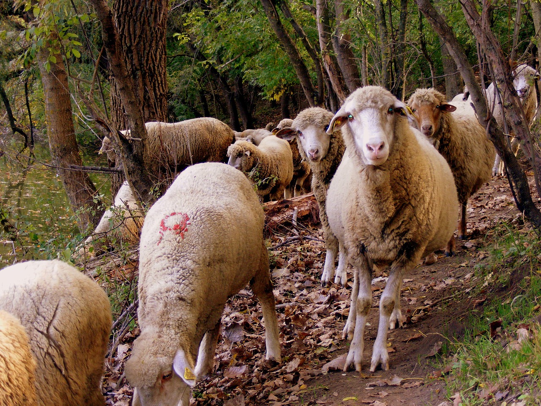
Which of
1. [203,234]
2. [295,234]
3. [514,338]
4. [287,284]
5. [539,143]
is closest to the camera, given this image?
[514,338]

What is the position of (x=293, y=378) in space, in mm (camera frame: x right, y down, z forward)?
(190, 1472, 3988)

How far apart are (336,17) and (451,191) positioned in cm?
538

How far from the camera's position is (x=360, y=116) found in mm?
3812

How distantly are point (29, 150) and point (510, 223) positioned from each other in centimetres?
1164

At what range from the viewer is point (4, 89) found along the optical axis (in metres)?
15.6

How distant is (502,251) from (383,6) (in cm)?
587

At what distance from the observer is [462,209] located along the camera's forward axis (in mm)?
6266

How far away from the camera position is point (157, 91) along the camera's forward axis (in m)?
7.59

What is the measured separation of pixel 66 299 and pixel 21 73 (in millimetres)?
12762

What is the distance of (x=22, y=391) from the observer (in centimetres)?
262

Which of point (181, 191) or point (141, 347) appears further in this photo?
point (181, 191)

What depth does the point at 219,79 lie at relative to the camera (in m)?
22.4

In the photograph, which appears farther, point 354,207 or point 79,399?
point 354,207

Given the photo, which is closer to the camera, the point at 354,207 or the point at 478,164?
the point at 354,207

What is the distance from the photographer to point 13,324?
2783mm

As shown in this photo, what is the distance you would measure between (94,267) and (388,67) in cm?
631

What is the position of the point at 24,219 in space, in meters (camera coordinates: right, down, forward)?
(-3.18, 0.22, 6.14)

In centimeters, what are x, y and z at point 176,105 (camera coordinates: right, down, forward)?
(-465, -480, 2348)

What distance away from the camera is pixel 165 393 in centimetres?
295

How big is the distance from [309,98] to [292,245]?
4.00 meters

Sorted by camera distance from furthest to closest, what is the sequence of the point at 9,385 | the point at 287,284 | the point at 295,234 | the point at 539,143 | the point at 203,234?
the point at 295,234, the point at 287,284, the point at 539,143, the point at 203,234, the point at 9,385

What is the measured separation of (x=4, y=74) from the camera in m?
12.8
